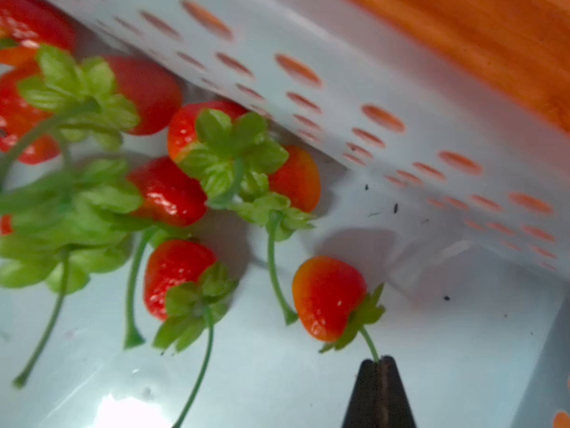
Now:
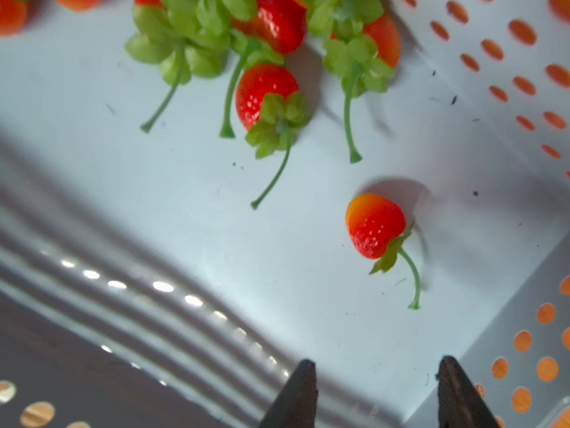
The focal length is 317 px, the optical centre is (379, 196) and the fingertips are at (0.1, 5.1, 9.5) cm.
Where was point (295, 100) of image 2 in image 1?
[210, 275]
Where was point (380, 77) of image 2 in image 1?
[302, 219]
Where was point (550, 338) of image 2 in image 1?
out of view
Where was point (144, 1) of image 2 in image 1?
[4, 229]
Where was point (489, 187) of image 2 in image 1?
[459, 286]
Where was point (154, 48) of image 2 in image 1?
[33, 268]
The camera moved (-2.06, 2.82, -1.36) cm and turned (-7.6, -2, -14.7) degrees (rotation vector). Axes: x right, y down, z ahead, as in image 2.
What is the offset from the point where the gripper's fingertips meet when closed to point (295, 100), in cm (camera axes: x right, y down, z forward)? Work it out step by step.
Same point in image 1: (210, 275)
Lens distortion: small, but non-square pixels can throw off triangulation
Estimated depth ≈ 11.6 cm
Right of the camera ≈ -3.1 cm
Down from the camera ≈ -3.3 cm
Offset = (right, down, depth) − fingertips = (-3.1, -3.3, 11.6) − (0.1, 5.1, 9.5) = (-3.2, -8.4, 2.1) cm
Between the fingers? no
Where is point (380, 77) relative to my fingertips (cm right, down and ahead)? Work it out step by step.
Same point in image 1: (302, 219)
Lens distortion: small, but non-square pixels can throw off triangulation
Estimated depth ≈ 12.0 cm
Right of the camera ≈ 0.0 cm
Down from the camera ≈ -4.2 cm
Offset = (right, down, depth) − fingertips = (0.0, -4.2, 12.0) − (0.1, 5.1, 9.5) = (-0.1, -9.3, 2.5) cm
Between the fingers? no
